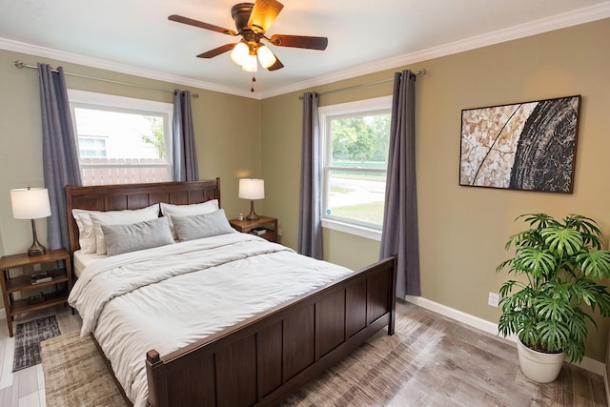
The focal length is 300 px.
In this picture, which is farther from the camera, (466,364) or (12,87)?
(12,87)

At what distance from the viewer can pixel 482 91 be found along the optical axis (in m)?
2.61

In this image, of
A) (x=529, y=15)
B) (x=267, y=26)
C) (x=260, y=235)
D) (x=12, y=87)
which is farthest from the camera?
(x=260, y=235)

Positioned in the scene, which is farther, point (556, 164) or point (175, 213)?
point (175, 213)

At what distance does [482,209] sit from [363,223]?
4.49 ft

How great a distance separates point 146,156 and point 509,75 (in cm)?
387

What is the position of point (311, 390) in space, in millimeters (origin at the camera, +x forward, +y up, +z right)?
(2033, -1259, 42)

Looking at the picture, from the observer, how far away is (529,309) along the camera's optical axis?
215 cm

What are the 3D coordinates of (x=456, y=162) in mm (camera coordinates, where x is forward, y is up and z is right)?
(2824, 384, 1414)

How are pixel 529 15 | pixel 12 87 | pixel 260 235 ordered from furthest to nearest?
pixel 260 235, pixel 12 87, pixel 529 15

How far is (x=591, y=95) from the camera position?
2.13 metres

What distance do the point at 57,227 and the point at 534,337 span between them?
4183 millimetres

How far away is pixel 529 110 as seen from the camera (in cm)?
236

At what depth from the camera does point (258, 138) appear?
15.8 ft

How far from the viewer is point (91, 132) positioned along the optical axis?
3.32 metres

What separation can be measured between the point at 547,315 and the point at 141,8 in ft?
11.2

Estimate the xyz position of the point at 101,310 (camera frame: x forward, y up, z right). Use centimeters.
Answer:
(202, -71, -136)

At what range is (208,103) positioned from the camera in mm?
4141

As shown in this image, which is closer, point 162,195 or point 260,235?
point 162,195

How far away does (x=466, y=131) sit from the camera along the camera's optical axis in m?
2.71

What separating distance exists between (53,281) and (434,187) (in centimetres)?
369

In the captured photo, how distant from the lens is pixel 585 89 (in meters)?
2.14

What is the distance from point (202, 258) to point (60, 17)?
213 cm
